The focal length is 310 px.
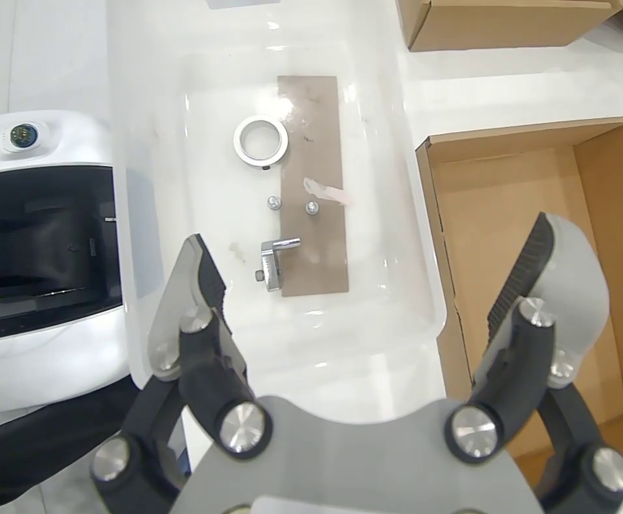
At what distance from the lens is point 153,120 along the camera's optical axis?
26.3 cm

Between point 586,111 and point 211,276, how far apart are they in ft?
1.45

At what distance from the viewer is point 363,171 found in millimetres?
301

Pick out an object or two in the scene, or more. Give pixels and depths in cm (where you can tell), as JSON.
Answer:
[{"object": "clear plastic tray", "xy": [142, 160]}, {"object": "brown card strip", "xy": [311, 146], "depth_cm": 29.8}, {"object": "L-shaped metal bracket", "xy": [270, 260], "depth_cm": 29.6}, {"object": "metal ring", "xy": [259, 140]}]

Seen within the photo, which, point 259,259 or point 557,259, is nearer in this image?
point 557,259

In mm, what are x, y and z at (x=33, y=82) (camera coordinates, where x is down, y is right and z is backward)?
(-531, -861, -937)

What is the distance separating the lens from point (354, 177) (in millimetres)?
300

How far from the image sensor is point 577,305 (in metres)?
0.07

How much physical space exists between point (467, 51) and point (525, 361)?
1.197 feet

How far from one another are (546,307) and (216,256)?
266 mm

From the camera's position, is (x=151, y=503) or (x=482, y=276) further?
(x=482, y=276)

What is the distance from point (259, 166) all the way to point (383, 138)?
5.03 inches

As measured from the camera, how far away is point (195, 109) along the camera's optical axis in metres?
0.29

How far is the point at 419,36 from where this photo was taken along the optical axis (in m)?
0.27

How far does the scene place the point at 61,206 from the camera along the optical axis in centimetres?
75.7

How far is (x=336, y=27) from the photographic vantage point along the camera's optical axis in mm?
286

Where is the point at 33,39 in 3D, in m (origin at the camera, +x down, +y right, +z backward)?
(-0.674, -0.887, -0.930)

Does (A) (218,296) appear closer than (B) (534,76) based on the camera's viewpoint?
Yes
